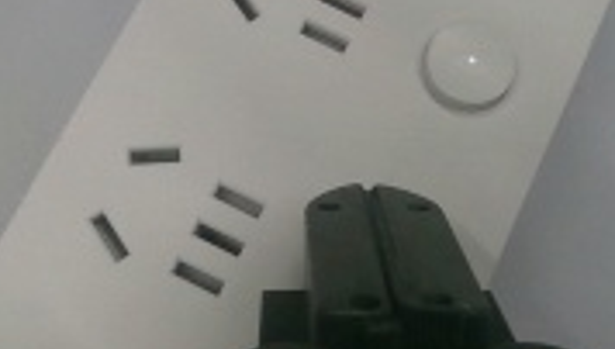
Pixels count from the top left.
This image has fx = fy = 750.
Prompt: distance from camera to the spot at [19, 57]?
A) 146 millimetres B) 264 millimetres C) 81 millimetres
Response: A)

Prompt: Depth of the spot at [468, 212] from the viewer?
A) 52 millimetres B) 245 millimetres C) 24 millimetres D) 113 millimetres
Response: D)

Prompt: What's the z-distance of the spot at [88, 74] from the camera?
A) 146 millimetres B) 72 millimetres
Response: A)

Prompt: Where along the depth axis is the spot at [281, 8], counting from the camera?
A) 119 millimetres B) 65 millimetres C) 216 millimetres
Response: A)

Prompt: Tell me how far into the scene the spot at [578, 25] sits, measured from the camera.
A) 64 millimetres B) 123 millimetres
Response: B)

